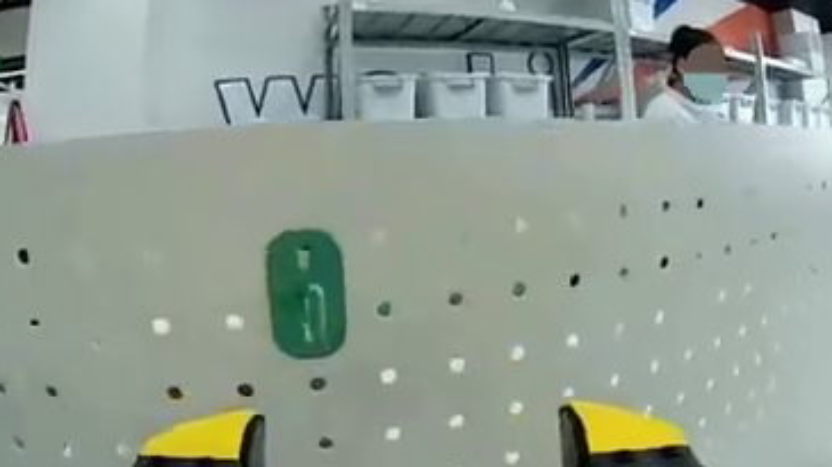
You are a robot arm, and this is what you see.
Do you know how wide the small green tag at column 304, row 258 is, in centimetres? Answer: 2.6 centimetres
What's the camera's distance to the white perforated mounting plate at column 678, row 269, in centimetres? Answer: 19.9 centimetres
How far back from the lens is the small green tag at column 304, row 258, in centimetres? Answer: 15.5 centimetres
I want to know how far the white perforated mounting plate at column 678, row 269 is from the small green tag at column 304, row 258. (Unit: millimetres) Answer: 168 millimetres
